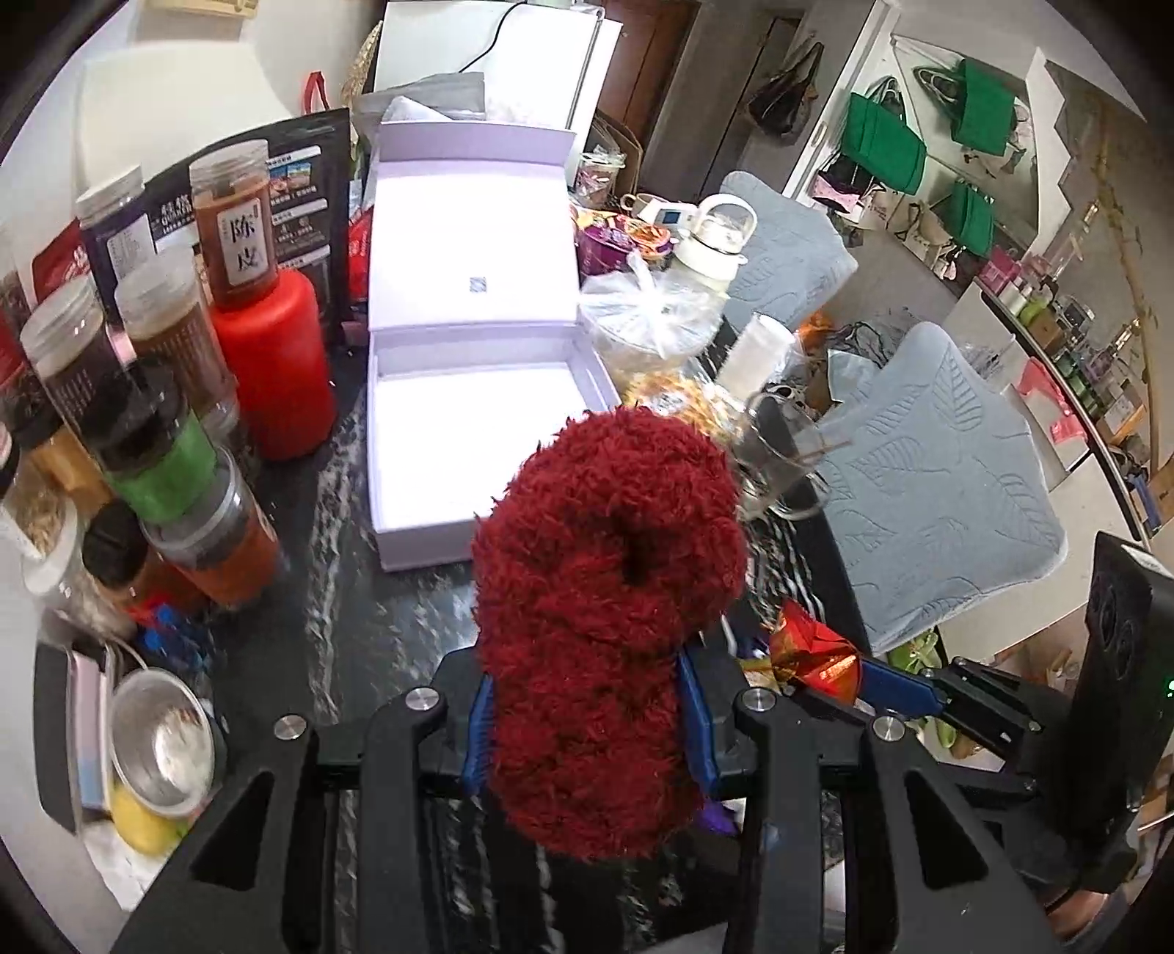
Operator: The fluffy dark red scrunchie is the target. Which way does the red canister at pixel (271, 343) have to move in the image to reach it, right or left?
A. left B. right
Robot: B.
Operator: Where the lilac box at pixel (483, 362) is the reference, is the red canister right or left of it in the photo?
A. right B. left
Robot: B.
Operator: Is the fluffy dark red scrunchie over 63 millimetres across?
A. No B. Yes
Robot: A.
